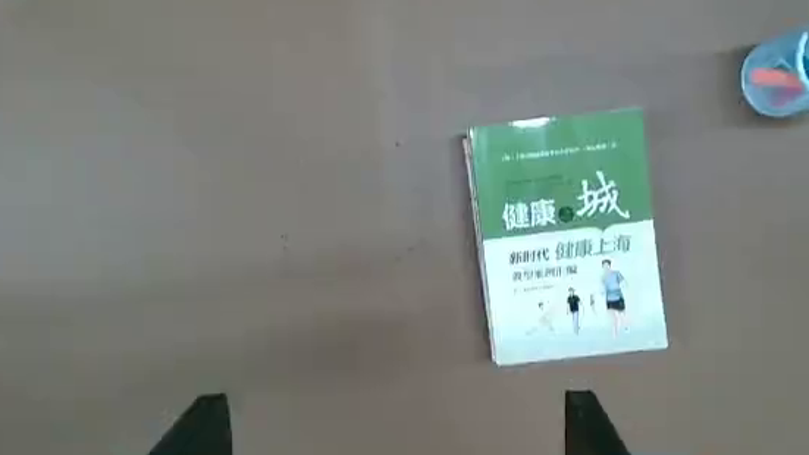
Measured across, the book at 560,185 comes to 17.4 cm.
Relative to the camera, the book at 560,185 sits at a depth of 56.3 cm.
